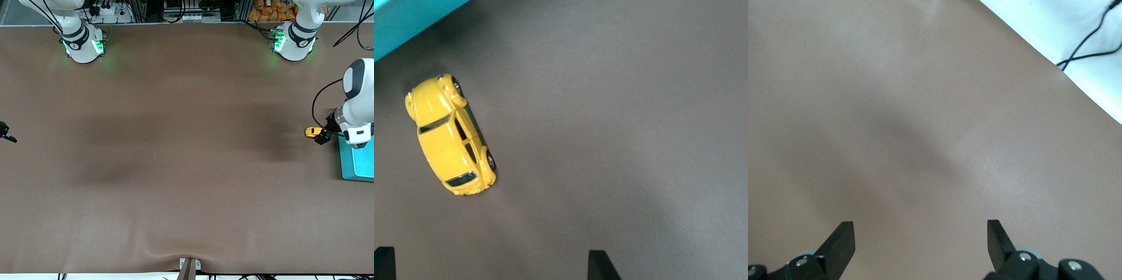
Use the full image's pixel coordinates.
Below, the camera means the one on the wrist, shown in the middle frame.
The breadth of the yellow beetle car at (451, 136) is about 0.051 meters.
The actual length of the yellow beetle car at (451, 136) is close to 0.103 meters.
